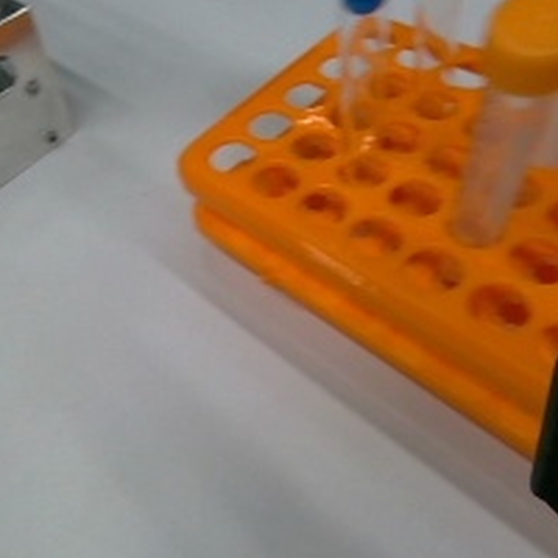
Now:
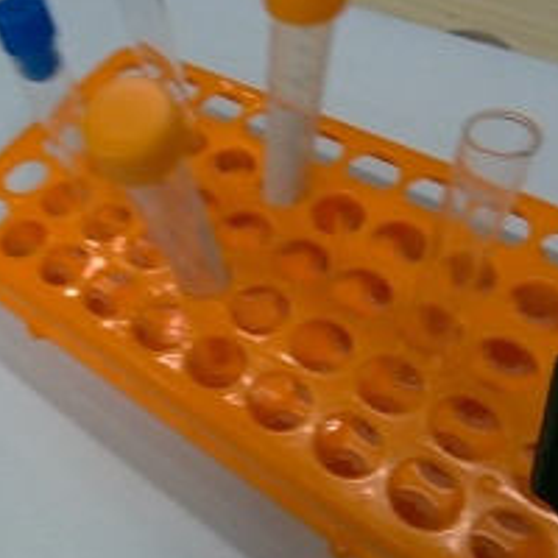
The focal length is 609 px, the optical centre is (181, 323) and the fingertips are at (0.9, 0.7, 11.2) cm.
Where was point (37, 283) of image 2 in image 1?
[286, 223]
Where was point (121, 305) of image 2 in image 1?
[379, 250]
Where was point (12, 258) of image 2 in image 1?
[258, 198]
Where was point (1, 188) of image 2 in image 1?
[245, 134]
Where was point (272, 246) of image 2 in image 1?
[544, 205]
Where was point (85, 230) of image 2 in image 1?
[341, 175]
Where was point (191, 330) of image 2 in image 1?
[464, 277]
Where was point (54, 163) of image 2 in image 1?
[296, 115]
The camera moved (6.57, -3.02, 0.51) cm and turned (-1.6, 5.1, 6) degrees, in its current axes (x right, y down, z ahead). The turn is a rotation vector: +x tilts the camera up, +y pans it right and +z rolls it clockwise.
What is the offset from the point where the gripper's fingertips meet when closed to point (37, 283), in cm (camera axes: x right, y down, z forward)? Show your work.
In image 1: (286, 223)
Lens distortion: small
Corrected for the turn = (286, 223) rotated by (1.6, -5.1, -6) degrees = (220, 199)
Shift in x = 220 − 37 = 183 px
Pixels from centre = 220 − 181 = 39 px
Depth = (focal length × move right − pixels from centre × move ahead) ÷ shift = (609 × 6.57 − 39 × 0.51) ÷ 183 = (4001.13 − 19.89) ÷ 183 = 3981.24 ÷ 183 = 21.8 cm
Right of the camera = (x − centre x) × depth ÷ focal length = (37 − 181) × 21.8 ÷ 609 = -5.2 cm
Down from the camera = (y − centre y) × depth ÷ focal length = (283 − 323) × 21.8 ÷ 609 = -1.4 cm
From the fingertips = (right, down, depth) − fingertips = (-5.2, -1.4, 21.8) − (0.9, 0.7, 11.2) = (-6.1, -2.1, 10.6) cm
Would the fingertips close on that exact spot? no
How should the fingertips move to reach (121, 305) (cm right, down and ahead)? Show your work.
In image 1: (379, 250)
Lens distortion: small
Corrected for the turn = (379, 250) rotated by (1.6, -5.1, -6) degrees = (312, 218)
Shift in x = 312 − 121 = 191 px
Pixels from centre = 312 − 181 = 131 px
Depth = (focal length × move right − pixels from centre × move ahead) ÷ shift = (609 × 6.57 − 131 × 0.51) ÷ 191 = (4001.13 − 66.81) ÷ 191 = 3934.32 ÷ 191 = 20.6 cm
Right of the camera = (x − centre x) × depth ÷ focal length = (121 − 181) × 20.6 ÷ 609 = -2.0 cm
Down from the camera = (y − centre y) × depth ÷ focal length = (305 − 323) × 20.6 ÷ 609 = -0.6 cm
From the fingertips = (right, down, depth) − fingertips = (-2.0, -0.6, 20.6) − (0.9, 0.7, 11.2) = (-2.9, -1.3, 9.4) cm
Would the fingertips close on that exact spot? no
